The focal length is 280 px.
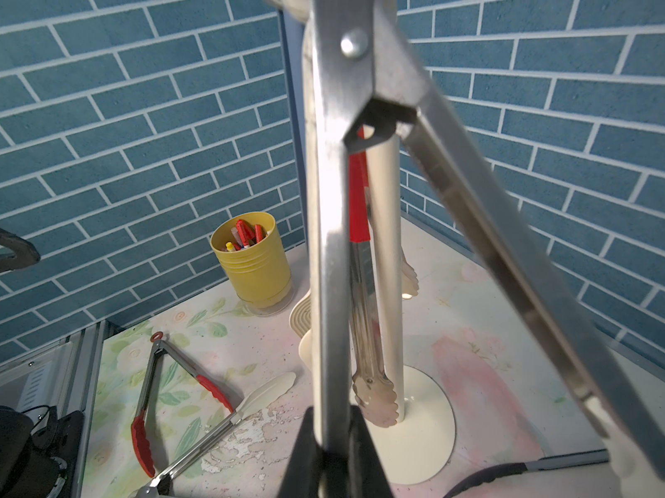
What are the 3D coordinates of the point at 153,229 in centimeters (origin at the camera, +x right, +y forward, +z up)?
(-37.3, 57.7, 3.7)

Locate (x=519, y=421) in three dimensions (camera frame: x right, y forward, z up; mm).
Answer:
(237, 354, -205)

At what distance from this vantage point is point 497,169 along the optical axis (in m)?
0.493

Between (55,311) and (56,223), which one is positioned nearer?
(56,223)

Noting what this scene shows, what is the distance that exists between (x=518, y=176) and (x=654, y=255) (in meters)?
0.188

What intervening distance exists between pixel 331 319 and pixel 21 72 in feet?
1.983

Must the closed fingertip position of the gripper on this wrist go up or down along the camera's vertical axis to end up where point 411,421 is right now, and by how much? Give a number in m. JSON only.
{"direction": "down", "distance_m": 0.159}

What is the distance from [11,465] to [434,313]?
587 mm

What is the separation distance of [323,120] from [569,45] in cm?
45.4

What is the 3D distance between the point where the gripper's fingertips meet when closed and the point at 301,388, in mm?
365

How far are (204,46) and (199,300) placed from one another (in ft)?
1.490

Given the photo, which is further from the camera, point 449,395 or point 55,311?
point 55,311

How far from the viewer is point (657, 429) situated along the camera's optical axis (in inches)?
2.92

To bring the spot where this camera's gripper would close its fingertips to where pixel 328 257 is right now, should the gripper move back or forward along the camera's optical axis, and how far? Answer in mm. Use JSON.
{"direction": "back", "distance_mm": 21}

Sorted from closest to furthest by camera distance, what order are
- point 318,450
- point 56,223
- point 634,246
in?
point 318,450, point 634,246, point 56,223

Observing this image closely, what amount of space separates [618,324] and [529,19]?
41.8 cm

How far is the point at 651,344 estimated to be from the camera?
39.2 centimetres

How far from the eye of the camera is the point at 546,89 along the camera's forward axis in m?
0.389

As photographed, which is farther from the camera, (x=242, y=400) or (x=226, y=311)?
(x=226, y=311)

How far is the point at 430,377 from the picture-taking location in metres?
0.412

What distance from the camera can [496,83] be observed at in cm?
44.0

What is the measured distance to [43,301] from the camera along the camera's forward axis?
1.752ft

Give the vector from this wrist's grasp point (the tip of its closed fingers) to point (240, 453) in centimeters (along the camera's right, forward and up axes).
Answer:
(-12.5, 27.6, -20.6)

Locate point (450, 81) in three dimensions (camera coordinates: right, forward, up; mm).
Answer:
(206, 504, 272)

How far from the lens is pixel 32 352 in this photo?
562 millimetres

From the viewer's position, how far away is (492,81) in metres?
0.445

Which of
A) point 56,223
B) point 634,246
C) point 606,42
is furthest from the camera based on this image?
point 56,223
